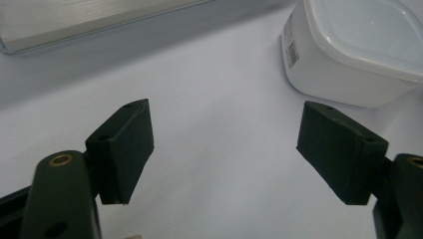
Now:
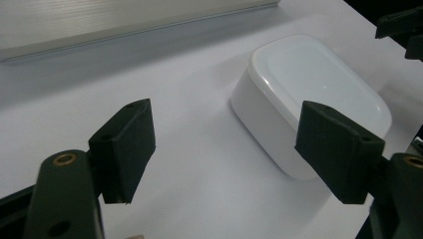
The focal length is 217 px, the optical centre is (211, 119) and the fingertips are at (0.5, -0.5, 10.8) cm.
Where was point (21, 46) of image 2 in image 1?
[31, 36]
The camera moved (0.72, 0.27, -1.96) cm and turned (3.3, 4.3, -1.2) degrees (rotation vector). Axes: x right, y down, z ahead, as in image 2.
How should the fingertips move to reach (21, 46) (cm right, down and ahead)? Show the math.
Match in image 1: (31, 36)
Lens distortion: small
With the camera's turn undone = (31, 36) rotated by (-3.3, -4.3, 1.2) degrees = (8, 41)
Parallax in x = 8 - 21 = -13 px
Pixels from centre = 8 - 211 = -203 px
Depth = (focal length * move right - pixels from centre * move ahead) / parallax = (217 * 0.72 - (-203) * (-1.96)) / (-13) = (156.24 - 397.88) / (-13) = -241.64 / (-13) = 18.6 cm
Right of the camera: about -16.5 cm
Down from the camera: about -6.4 cm
Offset = (right, down, depth) - fingertips = (-16.5, -6.4, 18.6) - (0.5, -0.5, 10.8) = (-17.0, -5.9, 7.8) cm
Between the fingers? no
